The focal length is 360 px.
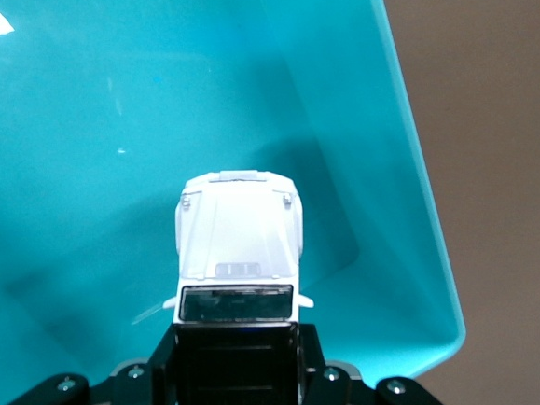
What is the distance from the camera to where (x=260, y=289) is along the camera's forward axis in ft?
0.442

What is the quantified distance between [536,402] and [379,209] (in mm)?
405

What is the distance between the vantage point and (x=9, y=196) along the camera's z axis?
205mm

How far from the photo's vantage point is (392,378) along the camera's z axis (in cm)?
10.9

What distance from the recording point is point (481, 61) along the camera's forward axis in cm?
25.5

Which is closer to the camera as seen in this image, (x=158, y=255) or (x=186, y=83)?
(x=186, y=83)

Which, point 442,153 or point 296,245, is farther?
point 442,153

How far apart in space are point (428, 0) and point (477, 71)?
6.4 cm

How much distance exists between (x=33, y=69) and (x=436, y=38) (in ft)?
0.802

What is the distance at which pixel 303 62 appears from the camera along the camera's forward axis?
203 mm

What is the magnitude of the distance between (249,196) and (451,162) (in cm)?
20.0

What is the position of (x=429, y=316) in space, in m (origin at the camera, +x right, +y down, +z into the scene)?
(0.097, 0.069, 0.216)

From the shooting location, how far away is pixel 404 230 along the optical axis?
0.203m

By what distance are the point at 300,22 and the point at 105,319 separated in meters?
0.224

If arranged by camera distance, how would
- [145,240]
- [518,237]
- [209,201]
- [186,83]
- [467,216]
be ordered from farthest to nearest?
[518,237]
[467,216]
[145,240]
[186,83]
[209,201]

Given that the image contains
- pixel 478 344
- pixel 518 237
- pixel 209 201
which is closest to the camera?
pixel 209 201

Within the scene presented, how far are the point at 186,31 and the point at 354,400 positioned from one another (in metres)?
0.195

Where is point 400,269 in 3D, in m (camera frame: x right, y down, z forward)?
(0.084, 0.043, 0.230)

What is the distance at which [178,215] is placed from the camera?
14.9 cm

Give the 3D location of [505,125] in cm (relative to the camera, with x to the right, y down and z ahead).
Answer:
(18.2, -5.9, 27.9)

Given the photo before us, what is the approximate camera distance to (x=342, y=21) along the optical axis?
0.160m

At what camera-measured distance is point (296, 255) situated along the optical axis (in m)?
0.145

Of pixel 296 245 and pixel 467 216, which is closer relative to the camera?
pixel 296 245
